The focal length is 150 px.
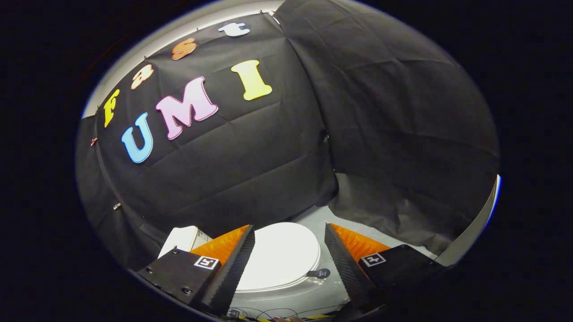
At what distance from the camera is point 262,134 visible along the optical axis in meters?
0.786

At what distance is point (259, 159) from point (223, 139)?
247 millimetres

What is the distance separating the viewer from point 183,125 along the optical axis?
0.622m

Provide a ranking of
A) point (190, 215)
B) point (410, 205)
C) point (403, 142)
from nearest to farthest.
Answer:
point (403, 142)
point (410, 205)
point (190, 215)

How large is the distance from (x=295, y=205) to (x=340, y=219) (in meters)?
0.363

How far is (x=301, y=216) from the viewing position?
1.146m

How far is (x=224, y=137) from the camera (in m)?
0.722

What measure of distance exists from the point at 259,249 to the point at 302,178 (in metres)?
0.595

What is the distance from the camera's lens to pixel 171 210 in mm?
720

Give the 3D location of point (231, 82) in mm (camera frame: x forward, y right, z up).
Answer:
(640, -330, 541)

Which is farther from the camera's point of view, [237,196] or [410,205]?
[237,196]

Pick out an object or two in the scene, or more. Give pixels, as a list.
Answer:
- closed white toilet lid (280, 255)

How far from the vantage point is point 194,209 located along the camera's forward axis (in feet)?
2.560

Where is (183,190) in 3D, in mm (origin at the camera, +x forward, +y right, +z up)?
(721, -661, -165)

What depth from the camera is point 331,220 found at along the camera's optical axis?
3.329ft

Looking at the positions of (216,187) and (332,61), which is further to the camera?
(216,187)

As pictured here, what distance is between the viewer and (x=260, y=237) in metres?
0.563

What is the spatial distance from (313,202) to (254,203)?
0.469m
